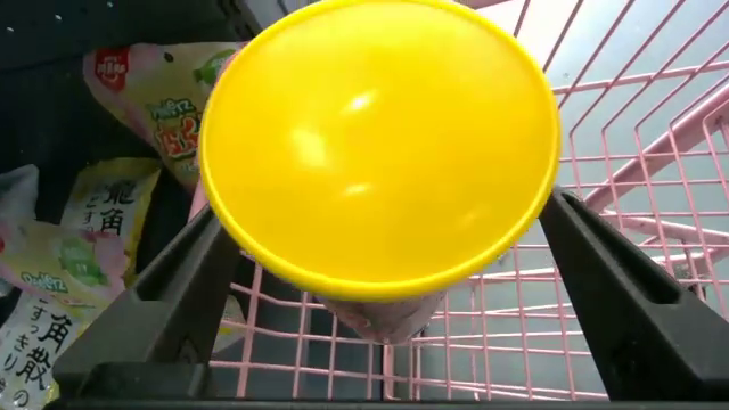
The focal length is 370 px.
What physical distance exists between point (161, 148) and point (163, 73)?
0.237 feet

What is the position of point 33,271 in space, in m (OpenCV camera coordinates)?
(-0.229, 0.049, 0.267)

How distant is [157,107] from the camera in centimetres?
30.0

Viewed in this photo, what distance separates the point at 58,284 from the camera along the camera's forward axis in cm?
25.9

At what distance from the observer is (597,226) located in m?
0.099

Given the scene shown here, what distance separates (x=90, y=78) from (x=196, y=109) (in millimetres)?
95

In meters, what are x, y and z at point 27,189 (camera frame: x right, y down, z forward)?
(-0.441, -0.015, 0.506)

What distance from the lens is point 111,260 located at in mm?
221

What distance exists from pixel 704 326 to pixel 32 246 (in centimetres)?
33.3

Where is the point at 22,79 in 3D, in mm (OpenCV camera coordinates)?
(-310, -111, 351)

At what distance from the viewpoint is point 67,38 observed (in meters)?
0.300

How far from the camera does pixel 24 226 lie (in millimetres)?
246

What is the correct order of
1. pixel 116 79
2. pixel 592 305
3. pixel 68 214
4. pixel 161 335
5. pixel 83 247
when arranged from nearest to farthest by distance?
pixel 161 335, pixel 592 305, pixel 83 247, pixel 116 79, pixel 68 214

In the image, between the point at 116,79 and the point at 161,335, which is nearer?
the point at 161,335

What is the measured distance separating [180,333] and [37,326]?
0.466 meters

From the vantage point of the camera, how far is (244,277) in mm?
417

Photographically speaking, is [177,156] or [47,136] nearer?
[177,156]

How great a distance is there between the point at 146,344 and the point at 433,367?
2.277 ft

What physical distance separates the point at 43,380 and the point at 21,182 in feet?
0.886

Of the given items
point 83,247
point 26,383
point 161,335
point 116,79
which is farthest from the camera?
point 26,383

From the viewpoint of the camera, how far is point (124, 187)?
1.522 ft

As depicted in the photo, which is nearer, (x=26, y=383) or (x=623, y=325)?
(x=623, y=325)

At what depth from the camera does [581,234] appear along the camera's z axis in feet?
0.319
